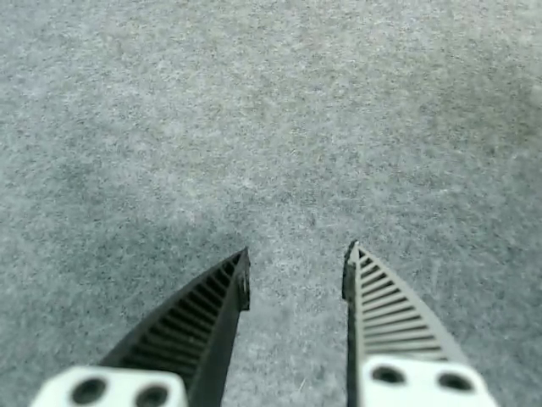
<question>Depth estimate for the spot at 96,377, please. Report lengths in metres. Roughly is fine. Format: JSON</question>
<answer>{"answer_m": 0.08}</answer>
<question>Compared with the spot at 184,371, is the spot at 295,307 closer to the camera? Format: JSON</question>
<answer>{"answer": false}</answer>
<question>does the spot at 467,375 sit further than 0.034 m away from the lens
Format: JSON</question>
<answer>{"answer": true}</answer>
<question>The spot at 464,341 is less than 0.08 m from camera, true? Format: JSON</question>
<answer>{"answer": false}</answer>
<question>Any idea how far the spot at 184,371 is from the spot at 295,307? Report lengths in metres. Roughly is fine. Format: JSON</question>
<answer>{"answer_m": 0.11}</answer>
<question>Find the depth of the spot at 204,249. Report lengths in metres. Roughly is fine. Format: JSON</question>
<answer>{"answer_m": 0.20}</answer>
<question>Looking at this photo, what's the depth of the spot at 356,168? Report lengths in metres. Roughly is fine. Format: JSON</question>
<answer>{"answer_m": 0.23}</answer>
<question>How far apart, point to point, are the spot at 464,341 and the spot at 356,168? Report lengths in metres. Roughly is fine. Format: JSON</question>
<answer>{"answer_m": 0.10}</answer>
